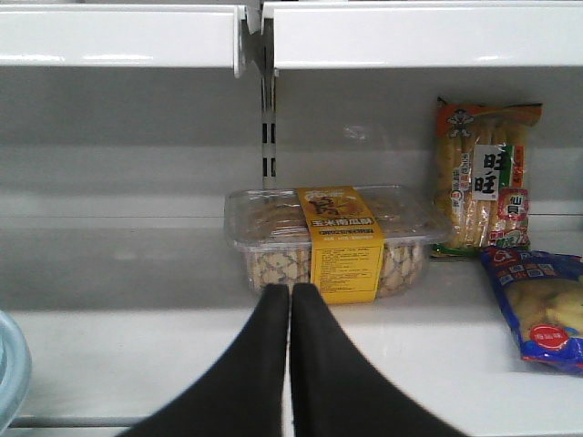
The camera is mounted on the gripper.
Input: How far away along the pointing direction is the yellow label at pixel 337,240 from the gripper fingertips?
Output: 29.7 centimeters.
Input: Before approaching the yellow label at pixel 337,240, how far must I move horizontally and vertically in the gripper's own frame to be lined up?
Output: 4.8 centimeters right / 12.2 centimeters down.
